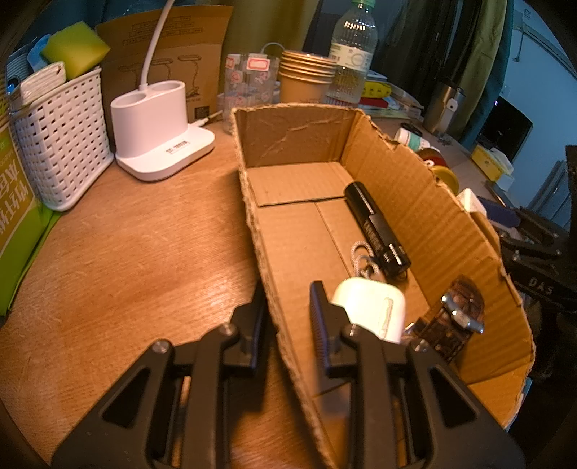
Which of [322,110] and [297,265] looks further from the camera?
[322,110]

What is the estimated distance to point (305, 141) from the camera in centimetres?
20.3

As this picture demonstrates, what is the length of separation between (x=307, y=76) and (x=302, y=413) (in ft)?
1.020

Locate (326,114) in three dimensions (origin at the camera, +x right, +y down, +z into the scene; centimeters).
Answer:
(3.8, -11.2, 18.5)

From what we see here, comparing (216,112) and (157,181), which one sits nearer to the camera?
(157,181)

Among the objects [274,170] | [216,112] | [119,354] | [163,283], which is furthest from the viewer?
[216,112]

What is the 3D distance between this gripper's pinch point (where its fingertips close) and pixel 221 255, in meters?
0.049

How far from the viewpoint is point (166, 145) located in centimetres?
19.8

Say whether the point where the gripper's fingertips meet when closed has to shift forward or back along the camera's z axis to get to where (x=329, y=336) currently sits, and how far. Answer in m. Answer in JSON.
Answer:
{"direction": "back", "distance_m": 0.054}

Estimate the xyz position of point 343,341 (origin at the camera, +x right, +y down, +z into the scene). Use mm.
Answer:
(22, 41, 75)

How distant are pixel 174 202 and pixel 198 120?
6.06 inches

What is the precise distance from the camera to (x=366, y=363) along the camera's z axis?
6.0 cm

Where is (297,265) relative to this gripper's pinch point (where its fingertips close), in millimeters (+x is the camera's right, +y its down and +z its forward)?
(8, -13, 18)

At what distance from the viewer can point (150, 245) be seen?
0.451 feet

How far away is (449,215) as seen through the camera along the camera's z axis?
0.392ft

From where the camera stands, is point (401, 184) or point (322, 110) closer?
point (401, 184)

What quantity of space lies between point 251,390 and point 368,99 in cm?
52.8

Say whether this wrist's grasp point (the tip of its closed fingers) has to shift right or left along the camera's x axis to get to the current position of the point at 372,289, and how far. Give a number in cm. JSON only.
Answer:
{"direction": "right", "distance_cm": 4.9}

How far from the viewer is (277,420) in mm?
86

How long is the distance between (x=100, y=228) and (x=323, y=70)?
0.285 m

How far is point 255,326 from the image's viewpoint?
82mm

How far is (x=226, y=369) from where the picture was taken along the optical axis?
0.064m

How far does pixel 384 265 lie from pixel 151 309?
0.160 m

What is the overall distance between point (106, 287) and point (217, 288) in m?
0.081

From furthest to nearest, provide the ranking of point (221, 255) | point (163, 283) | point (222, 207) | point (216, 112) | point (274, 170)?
point (216, 112)
point (274, 170)
point (222, 207)
point (221, 255)
point (163, 283)

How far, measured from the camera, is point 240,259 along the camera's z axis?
0.475 ft

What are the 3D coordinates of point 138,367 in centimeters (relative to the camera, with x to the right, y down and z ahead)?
(-5.0, 4.5, 5.2)
